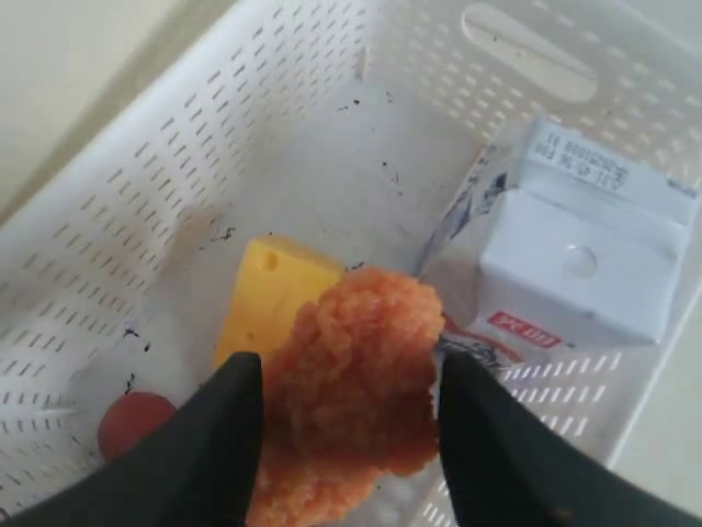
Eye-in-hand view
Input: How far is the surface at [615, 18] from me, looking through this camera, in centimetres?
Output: 16.5 centimetres
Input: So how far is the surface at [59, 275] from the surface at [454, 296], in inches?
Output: 4.3 inches
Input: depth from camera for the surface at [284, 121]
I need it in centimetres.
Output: 21.9 centimetres
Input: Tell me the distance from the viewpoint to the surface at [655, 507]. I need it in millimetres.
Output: 65 millimetres
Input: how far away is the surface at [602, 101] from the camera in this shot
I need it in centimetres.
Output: 18.8 centimetres
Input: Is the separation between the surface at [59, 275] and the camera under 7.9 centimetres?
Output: No
